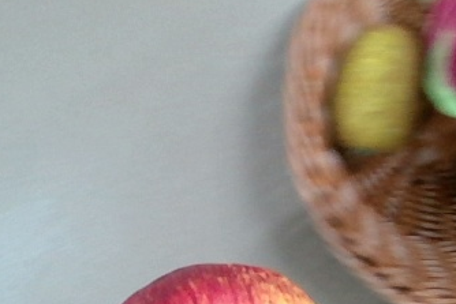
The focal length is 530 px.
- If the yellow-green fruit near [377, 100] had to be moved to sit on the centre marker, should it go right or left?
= left
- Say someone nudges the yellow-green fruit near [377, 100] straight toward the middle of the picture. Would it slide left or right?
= left
